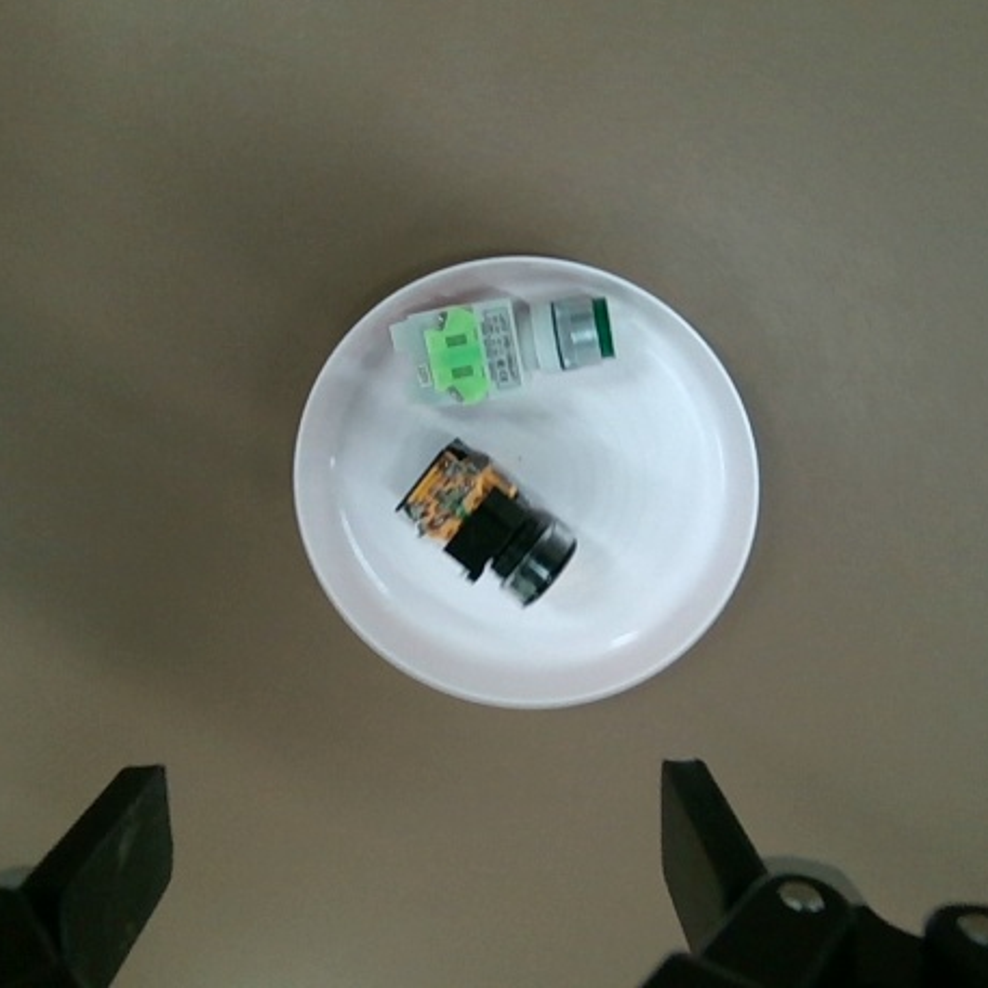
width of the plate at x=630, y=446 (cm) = 18.3
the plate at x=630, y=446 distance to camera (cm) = 33.4
